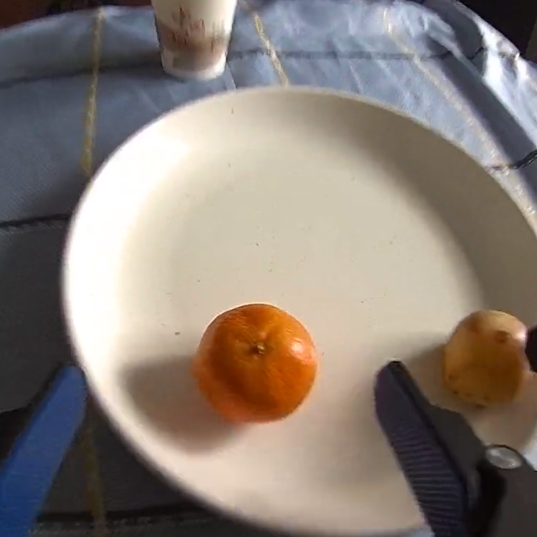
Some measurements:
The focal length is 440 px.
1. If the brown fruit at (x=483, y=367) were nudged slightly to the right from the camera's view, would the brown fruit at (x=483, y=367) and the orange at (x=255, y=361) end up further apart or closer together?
further apart
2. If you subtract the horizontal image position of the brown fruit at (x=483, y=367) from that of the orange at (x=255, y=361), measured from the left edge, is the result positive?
no
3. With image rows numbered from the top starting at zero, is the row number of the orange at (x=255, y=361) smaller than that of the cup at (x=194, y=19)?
no
